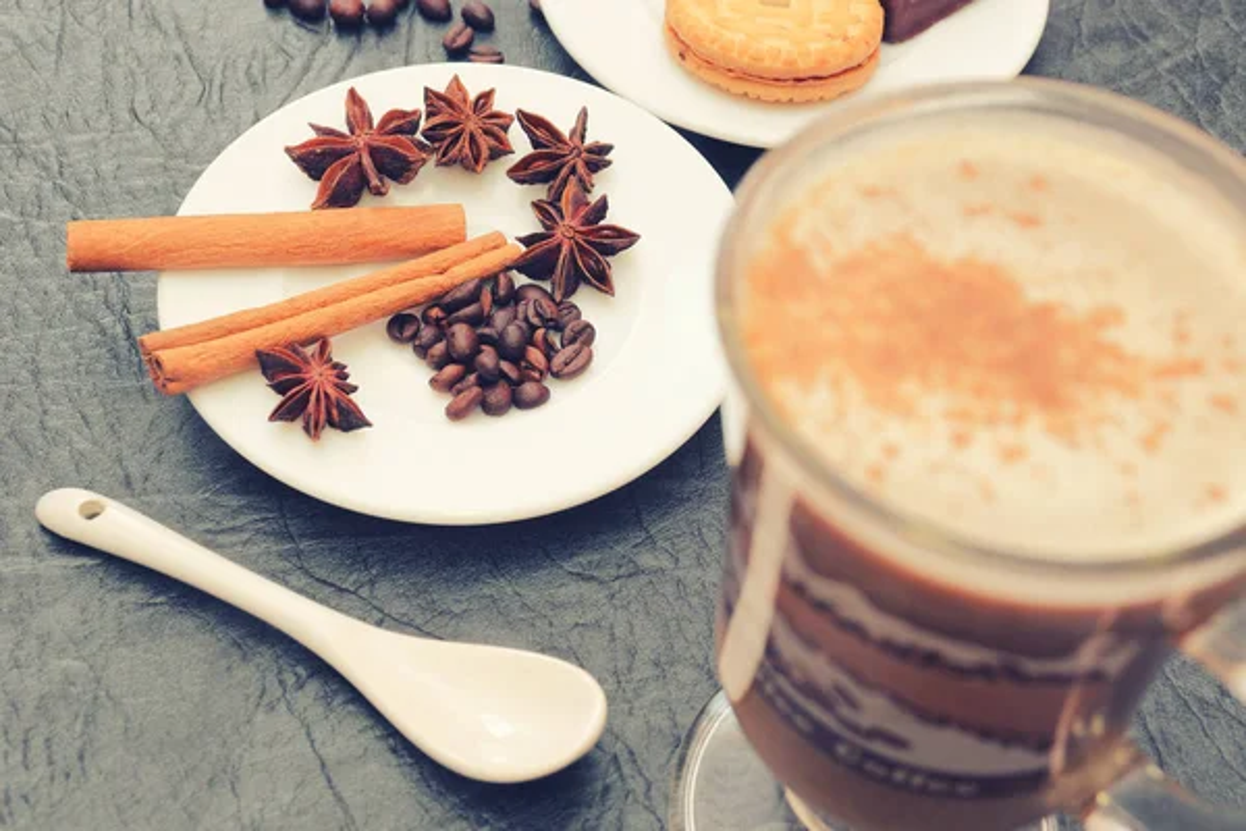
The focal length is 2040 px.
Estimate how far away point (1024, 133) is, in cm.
38.4
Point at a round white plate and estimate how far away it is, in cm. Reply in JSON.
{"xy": [391, 381], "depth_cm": 50.0}
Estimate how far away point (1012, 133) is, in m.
0.39
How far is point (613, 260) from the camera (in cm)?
52.8
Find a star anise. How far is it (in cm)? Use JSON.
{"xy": [362, 154], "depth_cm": 53.0}
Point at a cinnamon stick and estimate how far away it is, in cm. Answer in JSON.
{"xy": [260, 237], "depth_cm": 51.1}
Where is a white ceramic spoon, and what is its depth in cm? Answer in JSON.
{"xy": [381, 663], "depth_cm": 44.9}
